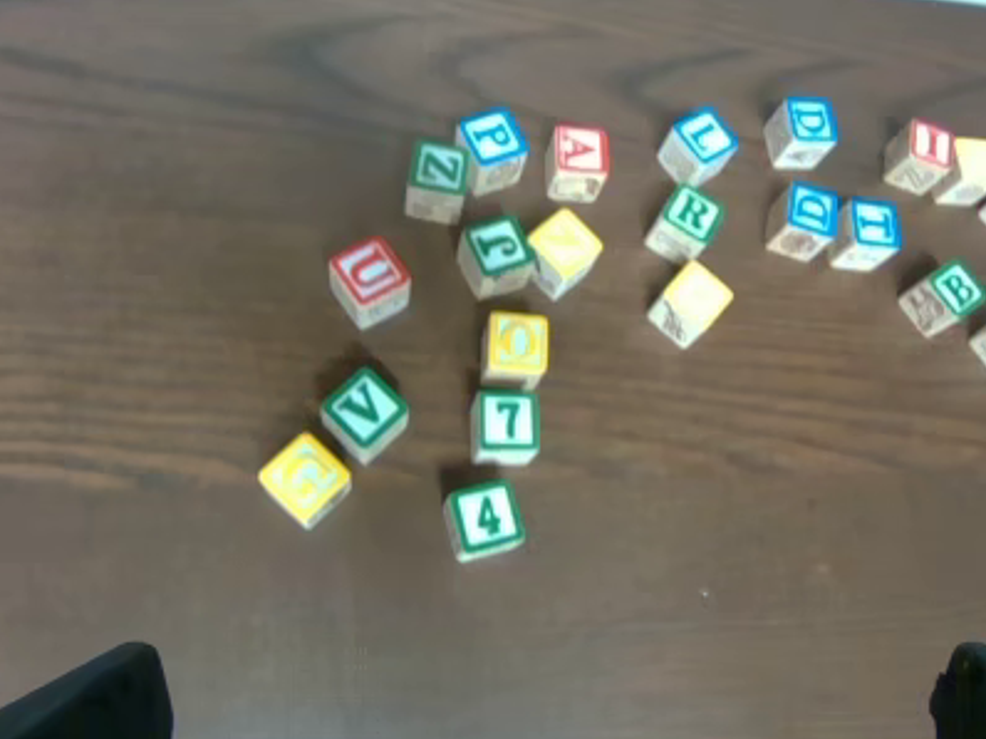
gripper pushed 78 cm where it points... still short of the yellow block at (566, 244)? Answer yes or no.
No.
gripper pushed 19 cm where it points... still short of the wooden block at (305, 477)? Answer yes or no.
Yes.
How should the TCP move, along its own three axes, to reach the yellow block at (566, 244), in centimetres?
Right: 1.0 cm, down: 3.9 cm and forward: 34.9 cm.
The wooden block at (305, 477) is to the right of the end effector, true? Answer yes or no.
No.
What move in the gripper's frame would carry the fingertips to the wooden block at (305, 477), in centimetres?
Left: 10.8 cm, down: 11.7 cm and forward: 24.1 cm.
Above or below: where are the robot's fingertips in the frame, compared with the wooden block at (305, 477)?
Below.
